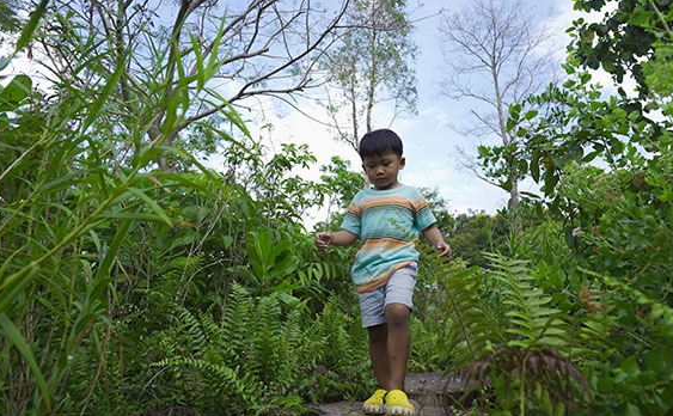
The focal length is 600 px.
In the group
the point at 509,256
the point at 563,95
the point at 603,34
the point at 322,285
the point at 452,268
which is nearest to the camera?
the point at 452,268

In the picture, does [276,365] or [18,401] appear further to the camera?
[276,365]

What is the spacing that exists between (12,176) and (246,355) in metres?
1.70

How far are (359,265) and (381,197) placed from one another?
1.38 ft

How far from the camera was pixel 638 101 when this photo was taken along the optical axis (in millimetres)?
2913

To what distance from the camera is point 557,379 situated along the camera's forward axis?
109 cm

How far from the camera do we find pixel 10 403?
1417 mm

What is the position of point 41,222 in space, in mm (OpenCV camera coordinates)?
(-729, 37, 1508)

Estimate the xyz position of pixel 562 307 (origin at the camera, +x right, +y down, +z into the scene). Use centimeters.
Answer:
(61, 27, 160)

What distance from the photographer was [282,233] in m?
4.76

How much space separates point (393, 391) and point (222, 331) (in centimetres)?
88

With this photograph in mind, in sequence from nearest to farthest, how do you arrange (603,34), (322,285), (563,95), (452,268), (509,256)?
(452,268) < (563,95) < (603,34) < (509,256) < (322,285)

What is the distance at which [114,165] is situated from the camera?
172 centimetres

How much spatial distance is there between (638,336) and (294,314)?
204 cm

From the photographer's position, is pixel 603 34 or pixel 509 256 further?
pixel 509 256

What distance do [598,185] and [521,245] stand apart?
1.36 metres

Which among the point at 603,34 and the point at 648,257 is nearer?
the point at 648,257

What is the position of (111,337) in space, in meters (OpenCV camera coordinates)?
(-0.82, 0.47, 2.21)

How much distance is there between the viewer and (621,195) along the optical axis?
1.94m

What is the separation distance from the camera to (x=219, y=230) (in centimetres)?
407

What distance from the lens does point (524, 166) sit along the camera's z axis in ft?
8.83

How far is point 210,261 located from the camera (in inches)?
162

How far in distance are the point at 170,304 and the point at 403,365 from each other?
1.21 m
